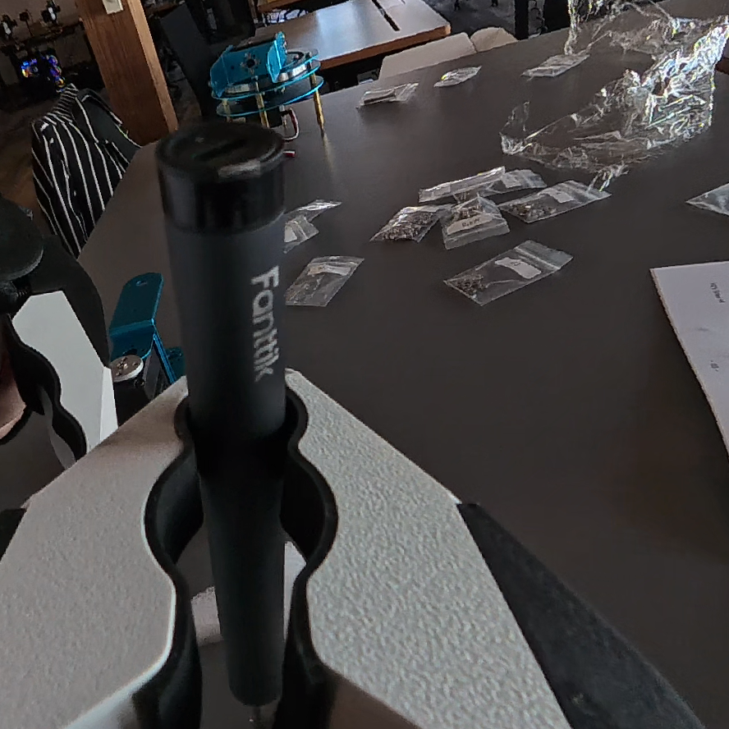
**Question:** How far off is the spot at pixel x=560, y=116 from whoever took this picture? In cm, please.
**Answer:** 64.4

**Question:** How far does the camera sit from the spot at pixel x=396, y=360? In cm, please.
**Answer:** 37.0

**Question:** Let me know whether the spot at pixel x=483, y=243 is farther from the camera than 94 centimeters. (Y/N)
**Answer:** N.

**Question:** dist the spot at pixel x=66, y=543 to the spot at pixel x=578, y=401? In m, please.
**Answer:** 0.273

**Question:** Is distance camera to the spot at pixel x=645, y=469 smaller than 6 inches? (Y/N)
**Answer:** N.

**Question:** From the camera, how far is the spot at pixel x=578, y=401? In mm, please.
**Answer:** 320

